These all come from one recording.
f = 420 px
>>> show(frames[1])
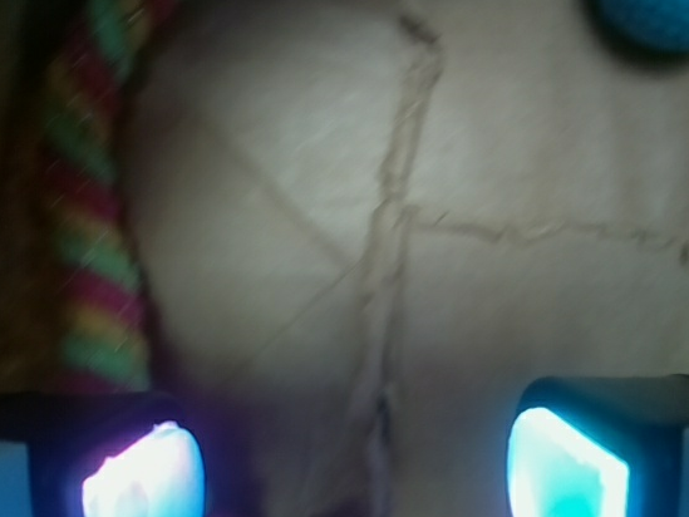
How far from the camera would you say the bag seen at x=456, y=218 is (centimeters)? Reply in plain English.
10.4 cm from the camera.
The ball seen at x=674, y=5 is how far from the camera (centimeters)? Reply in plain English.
About 8.0 cm from the camera.
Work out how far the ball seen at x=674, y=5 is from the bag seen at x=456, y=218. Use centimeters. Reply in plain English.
Straight line: 6.5 cm.
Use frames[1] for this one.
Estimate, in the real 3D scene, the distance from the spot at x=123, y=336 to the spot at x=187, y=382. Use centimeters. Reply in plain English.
~2.7 cm
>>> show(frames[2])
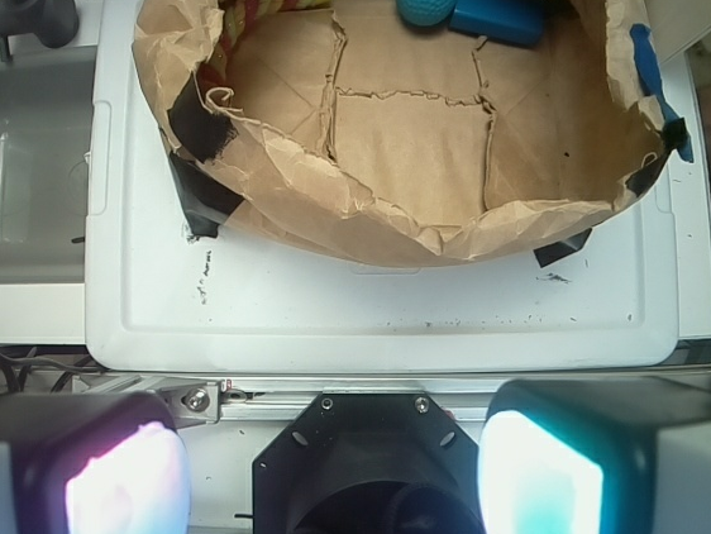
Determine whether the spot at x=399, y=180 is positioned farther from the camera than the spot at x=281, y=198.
Yes.
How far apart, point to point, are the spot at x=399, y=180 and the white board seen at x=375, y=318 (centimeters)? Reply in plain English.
Best guess: 9.2 cm.
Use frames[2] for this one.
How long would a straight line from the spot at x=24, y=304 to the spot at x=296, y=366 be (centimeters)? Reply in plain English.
Around 19.8 cm.
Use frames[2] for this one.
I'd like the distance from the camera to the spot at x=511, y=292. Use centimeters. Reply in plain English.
I'd estimate 28.2 cm.
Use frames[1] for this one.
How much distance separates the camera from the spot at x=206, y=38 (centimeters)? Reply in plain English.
The spot at x=206, y=38 sits about 10.1 cm away.
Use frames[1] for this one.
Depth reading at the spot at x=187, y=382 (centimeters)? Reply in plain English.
Its depth is about 11.0 cm.
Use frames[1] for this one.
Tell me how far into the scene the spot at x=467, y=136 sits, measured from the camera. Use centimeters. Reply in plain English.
10.3 cm from the camera.
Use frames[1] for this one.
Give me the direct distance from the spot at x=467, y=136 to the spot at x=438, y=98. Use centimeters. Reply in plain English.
roughly 1.2 cm
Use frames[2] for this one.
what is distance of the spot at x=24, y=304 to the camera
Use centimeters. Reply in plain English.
I'd estimate 26.5 cm.
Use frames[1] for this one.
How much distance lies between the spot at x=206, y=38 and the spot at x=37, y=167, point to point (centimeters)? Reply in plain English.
It comes to 5.1 cm.
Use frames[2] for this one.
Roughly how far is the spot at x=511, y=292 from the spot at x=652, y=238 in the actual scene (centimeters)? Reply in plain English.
10.8 cm
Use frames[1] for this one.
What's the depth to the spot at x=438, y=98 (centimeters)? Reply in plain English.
I'd estimate 10.2 cm.
